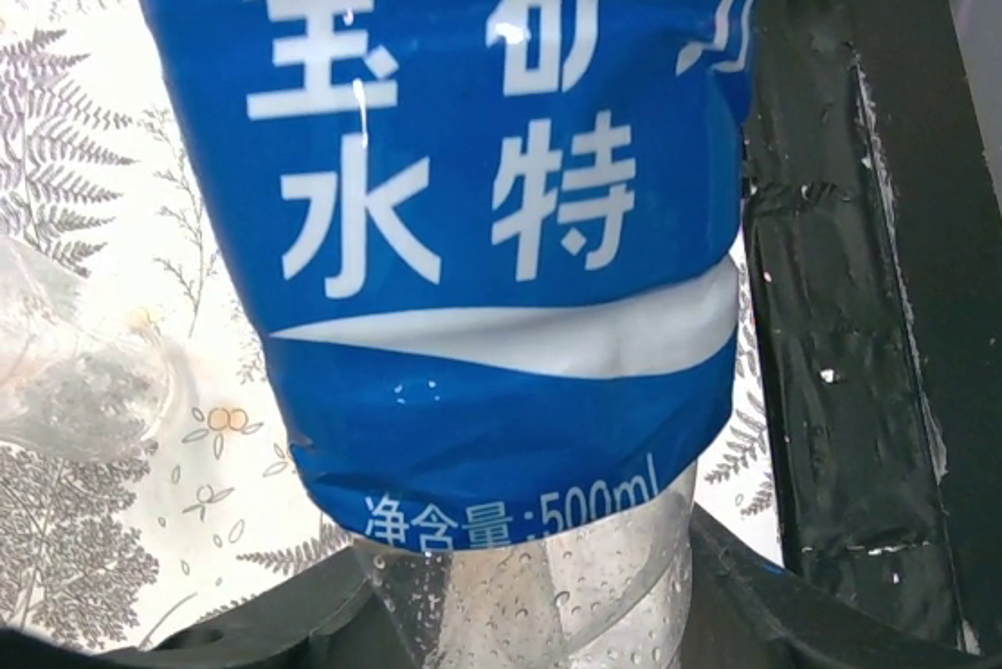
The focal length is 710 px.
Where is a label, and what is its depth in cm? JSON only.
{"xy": [471, 188], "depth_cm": 5.7}
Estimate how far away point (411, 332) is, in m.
0.061
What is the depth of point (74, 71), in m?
0.334
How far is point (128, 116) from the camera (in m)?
0.329
